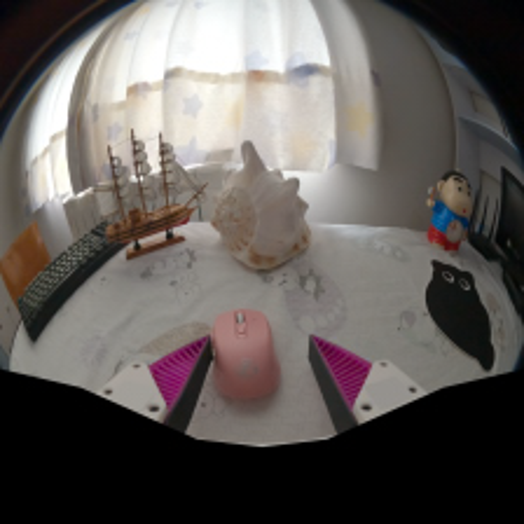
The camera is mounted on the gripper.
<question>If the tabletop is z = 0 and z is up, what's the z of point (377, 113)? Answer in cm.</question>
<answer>Point (377, 113) is 32.5 cm above the tabletop.</answer>
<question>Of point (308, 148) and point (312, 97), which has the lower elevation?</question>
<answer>The one that's lower is point (308, 148).</answer>
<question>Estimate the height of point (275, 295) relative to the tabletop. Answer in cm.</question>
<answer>Relative to the tabletop, the height of point (275, 295) is 0.0 cm.</answer>
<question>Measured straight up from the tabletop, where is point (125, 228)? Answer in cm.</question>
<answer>Relative to the tabletop, the height of point (125, 228) is 6.8 cm.</answer>
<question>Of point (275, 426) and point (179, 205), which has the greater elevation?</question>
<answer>The one that's higher is point (179, 205).</answer>
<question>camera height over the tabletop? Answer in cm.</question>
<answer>The lens's height over the tabletop is 19.8 cm.</answer>
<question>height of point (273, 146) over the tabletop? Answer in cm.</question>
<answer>Measured up from the tabletop, point (273, 146) is at 16.9 cm.</answer>
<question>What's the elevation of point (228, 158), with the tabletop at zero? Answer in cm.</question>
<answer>Relative to the tabletop, the height of point (228, 158) is 12.6 cm.</answer>
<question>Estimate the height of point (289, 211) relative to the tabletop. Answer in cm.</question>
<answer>Measured up from the tabletop, point (289, 211) is at 8.6 cm.</answer>
